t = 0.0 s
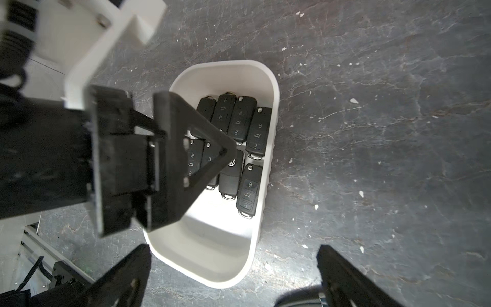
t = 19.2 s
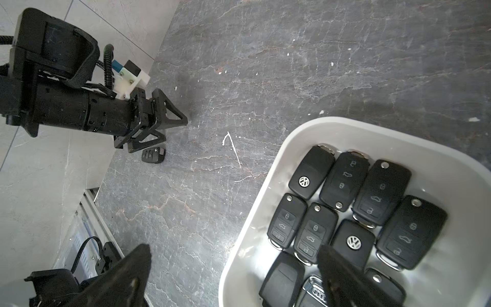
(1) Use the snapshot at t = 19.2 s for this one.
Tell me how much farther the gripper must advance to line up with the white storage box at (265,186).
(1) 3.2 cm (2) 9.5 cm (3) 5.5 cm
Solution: (2) 9.5 cm
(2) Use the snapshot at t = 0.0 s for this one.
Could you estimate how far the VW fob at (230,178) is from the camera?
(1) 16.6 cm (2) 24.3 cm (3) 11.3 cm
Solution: (2) 24.3 cm
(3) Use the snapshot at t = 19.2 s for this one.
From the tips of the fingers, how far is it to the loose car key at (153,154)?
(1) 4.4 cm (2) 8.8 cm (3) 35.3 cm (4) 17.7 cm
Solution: (3) 35.3 cm
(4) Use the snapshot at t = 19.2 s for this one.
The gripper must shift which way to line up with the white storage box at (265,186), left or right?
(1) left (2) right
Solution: (2) right
